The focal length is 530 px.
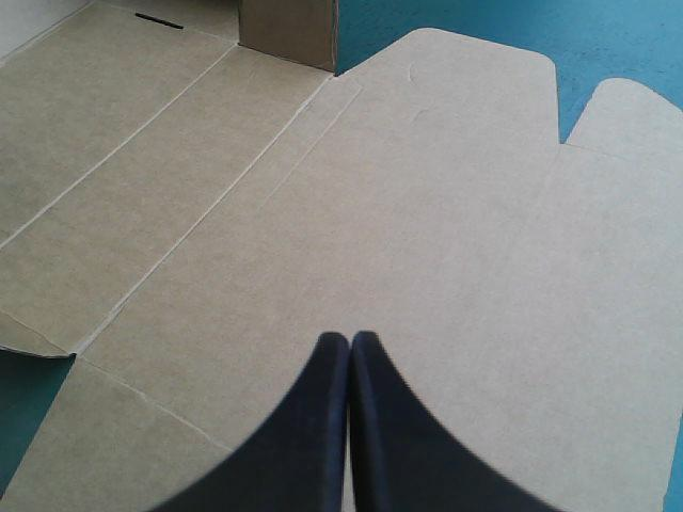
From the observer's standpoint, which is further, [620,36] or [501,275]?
[620,36]

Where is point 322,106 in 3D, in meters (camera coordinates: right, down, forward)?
(-0.014, -0.098, 0.411)

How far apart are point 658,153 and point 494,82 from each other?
12.8cm

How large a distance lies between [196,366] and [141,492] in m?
0.063

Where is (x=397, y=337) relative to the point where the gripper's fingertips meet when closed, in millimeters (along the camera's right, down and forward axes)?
(30, 26, 166)

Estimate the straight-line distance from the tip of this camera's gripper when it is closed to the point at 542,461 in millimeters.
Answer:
174

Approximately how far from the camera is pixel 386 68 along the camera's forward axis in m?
0.437

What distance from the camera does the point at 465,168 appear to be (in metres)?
0.364

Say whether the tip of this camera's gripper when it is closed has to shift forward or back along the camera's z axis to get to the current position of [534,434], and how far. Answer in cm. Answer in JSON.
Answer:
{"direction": "forward", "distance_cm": 13.3}

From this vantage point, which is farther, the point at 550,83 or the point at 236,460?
the point at 550,83

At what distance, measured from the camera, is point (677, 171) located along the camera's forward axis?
1.157ft

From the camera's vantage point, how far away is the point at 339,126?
0.396m

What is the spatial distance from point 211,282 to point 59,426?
0.344 ft

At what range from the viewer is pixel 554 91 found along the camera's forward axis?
409 mm

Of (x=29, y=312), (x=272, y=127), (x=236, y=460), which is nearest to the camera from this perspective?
(x=236, y=460)

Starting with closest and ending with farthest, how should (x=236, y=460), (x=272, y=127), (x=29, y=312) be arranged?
(x=236, y=460) < (x=29, y=312) < (x=272, y=127)

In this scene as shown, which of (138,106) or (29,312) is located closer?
(29,312)

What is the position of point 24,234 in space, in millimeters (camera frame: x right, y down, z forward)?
(-204, 2, 343)

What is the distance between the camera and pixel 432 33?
463mm

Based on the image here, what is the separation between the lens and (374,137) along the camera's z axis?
38.7 cm

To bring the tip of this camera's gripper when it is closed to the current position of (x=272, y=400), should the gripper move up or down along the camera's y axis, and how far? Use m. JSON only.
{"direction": "down", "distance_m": 0.055}

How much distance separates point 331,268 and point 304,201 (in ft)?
0.189

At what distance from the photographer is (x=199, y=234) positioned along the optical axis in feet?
1.110

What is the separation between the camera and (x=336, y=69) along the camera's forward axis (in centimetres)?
43.9

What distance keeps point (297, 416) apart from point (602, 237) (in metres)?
0.294

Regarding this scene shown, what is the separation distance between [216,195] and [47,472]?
0.600 feet

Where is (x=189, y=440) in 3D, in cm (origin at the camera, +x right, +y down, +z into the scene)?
(-7.4, 10.2, 26.0)
